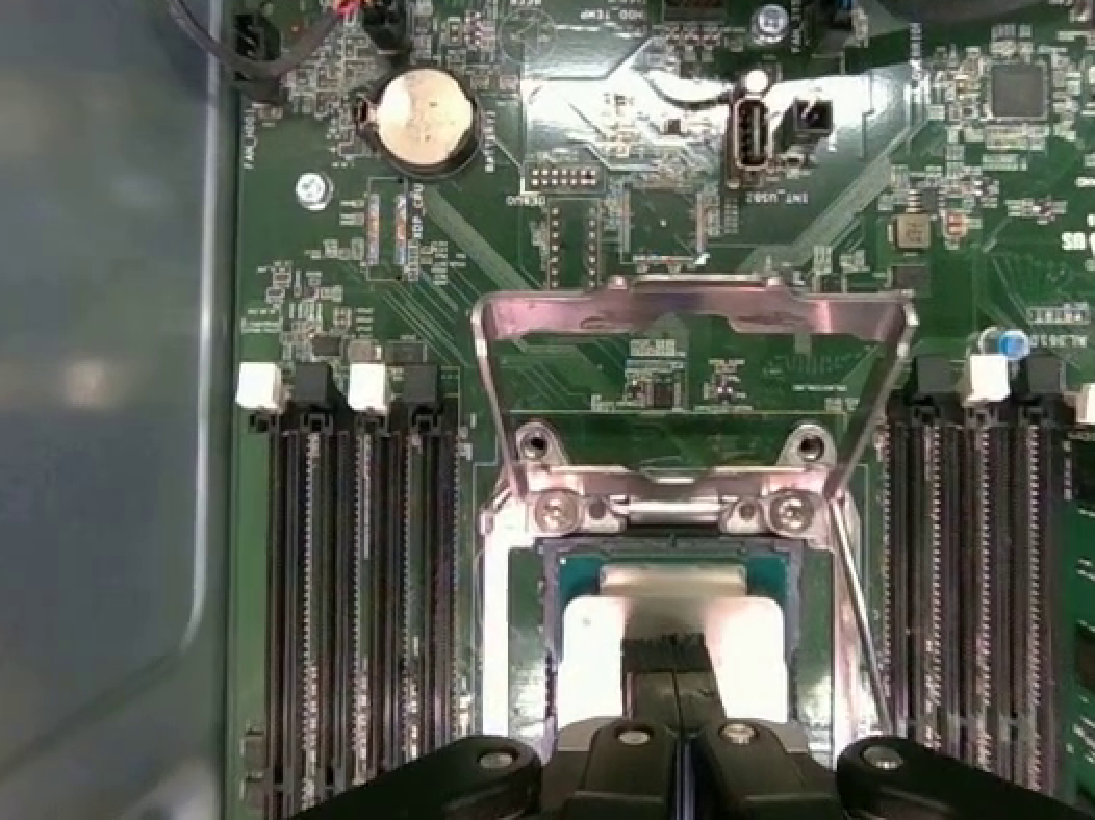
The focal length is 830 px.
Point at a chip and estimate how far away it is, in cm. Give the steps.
Position in the image: (1014, 82)
Endpoints: (989, 91), (1046, 91)
Apparent size = 1046 − 989 = 57 px
Real size ≈ 1.2 cm
Distance = focal length × real size / apparent size = 830 × 1.2 / 57 = 17.5 cm
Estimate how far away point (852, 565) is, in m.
0.165
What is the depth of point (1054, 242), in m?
0.170
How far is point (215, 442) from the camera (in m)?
0.163
